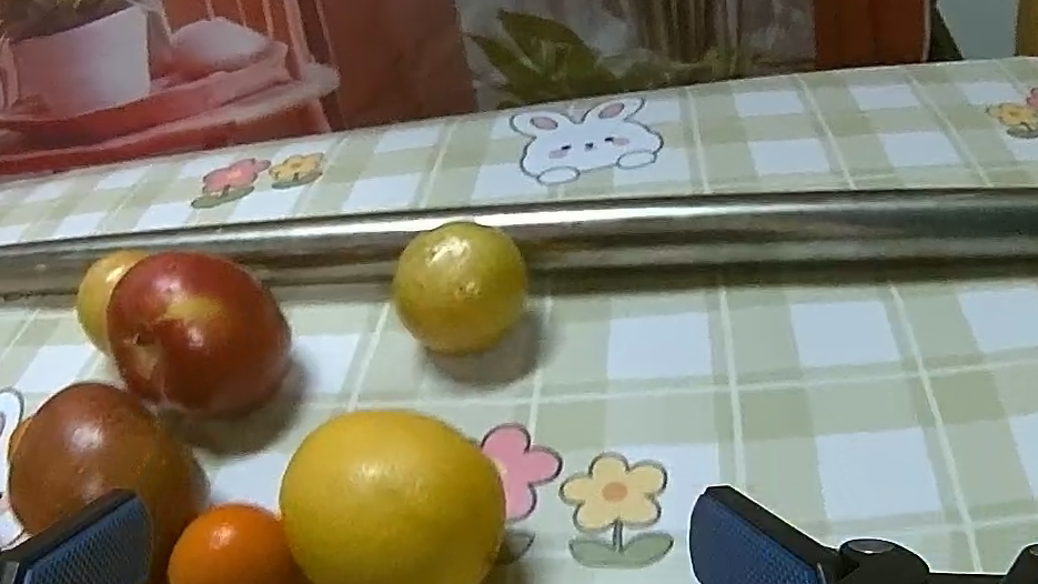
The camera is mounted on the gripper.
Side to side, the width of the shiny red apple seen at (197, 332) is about 7.0 cm.
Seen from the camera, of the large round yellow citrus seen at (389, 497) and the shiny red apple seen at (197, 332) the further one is the shiny red apple.
